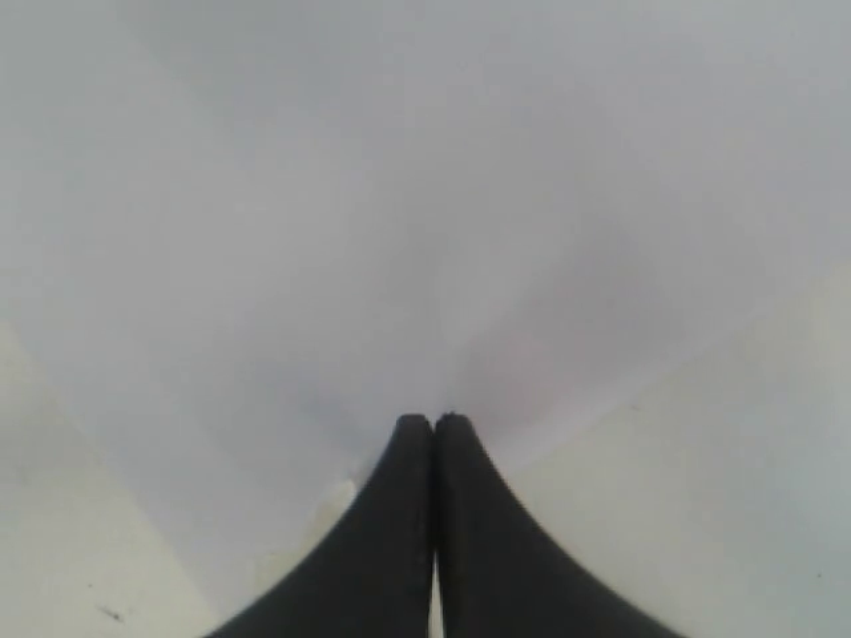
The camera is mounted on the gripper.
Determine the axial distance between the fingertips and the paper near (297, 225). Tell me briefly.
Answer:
0.02 meters from the fingertips.
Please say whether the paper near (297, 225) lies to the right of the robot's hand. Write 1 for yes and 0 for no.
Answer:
0
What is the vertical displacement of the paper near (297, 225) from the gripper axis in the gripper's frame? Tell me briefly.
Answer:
Offset is 0.04 meters up.
